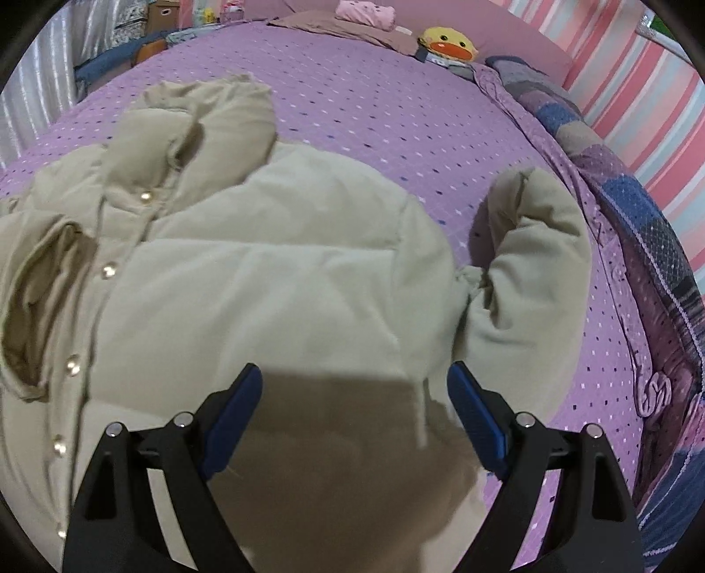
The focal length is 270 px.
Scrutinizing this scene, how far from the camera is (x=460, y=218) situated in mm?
311

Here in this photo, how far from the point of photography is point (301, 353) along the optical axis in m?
0.149

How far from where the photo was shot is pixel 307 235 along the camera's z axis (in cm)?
19.3

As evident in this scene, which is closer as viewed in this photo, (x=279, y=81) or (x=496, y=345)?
(x=496, y=345)

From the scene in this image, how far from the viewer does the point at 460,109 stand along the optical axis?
0.569 metres

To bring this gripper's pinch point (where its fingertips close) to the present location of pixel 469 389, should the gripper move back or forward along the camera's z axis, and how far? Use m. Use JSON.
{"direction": "back", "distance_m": 0.040}

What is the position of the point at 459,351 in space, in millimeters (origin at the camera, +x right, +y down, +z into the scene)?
(70, 41, 165)

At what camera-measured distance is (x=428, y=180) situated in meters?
0.333

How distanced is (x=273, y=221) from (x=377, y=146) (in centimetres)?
22.8

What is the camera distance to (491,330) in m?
0.152

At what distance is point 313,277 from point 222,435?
0.120 m

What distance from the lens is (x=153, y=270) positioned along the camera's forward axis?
0.150 meters

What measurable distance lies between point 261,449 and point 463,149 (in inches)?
20.68

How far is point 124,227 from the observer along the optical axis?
166 mm

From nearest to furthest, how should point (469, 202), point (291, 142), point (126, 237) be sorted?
point (126, 237), point (291, 142), point (469, 202)

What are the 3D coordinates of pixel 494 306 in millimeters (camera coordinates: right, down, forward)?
(97, 12, 167)

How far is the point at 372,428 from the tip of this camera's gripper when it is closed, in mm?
43

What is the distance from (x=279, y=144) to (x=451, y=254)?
0.199 meters

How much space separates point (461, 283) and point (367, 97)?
0.443 metres

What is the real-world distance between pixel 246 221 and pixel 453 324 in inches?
6.64

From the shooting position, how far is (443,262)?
0.654 ft

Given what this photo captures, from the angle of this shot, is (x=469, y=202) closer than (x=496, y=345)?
No

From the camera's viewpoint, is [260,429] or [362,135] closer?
[260,429]

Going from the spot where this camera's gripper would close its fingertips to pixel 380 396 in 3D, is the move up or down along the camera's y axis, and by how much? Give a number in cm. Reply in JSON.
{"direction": "down", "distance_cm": 2.6}

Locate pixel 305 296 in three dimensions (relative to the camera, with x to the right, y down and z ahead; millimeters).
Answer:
(-30, 5, 167)

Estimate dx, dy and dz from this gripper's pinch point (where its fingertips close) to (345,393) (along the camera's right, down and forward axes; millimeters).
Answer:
(-5, 22, 15)

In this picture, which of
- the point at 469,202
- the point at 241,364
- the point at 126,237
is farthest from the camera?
the point at 469,202
